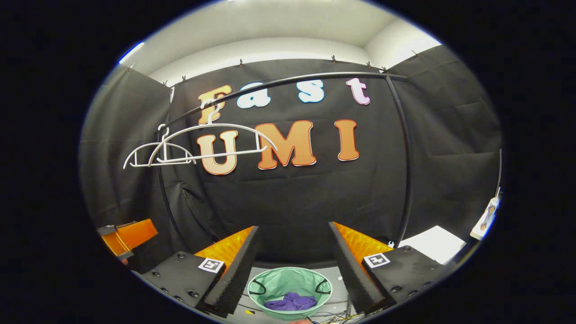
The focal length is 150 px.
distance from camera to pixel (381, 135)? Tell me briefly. Around 36.3 in.
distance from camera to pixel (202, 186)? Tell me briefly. Around 36.4 in.
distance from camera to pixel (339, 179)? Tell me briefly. Around 36.4 in.
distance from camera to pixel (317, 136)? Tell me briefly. Around 36.0 in.
